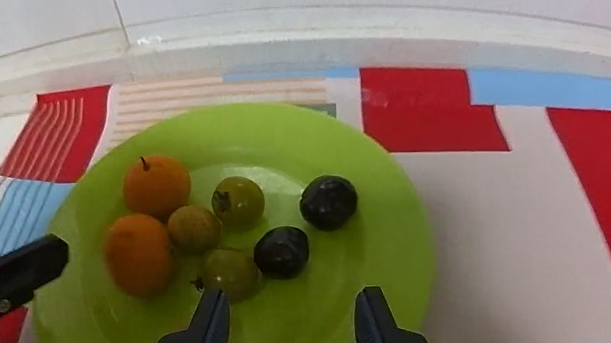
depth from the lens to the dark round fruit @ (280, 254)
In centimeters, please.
19.1
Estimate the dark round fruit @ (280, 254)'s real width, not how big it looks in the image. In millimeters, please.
26
